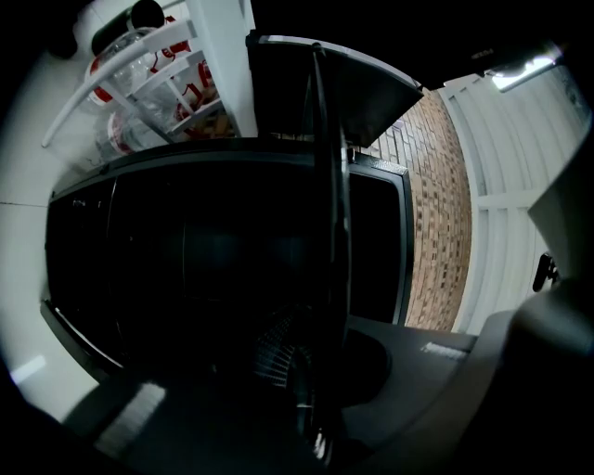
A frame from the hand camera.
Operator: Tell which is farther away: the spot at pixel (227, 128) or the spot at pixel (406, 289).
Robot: spot at pixel (227, 128)
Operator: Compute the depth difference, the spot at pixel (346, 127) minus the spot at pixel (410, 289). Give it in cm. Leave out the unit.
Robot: 27.0
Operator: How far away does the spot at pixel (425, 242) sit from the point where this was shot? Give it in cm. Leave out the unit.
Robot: 62.6
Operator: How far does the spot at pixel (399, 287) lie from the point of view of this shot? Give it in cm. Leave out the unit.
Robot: 16.3
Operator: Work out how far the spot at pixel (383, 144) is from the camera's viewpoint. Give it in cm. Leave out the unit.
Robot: 57.7
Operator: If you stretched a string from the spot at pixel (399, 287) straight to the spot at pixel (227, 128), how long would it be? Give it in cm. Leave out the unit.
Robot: 77.3
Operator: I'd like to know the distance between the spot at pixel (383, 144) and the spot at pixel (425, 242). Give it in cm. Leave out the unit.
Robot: 58.4
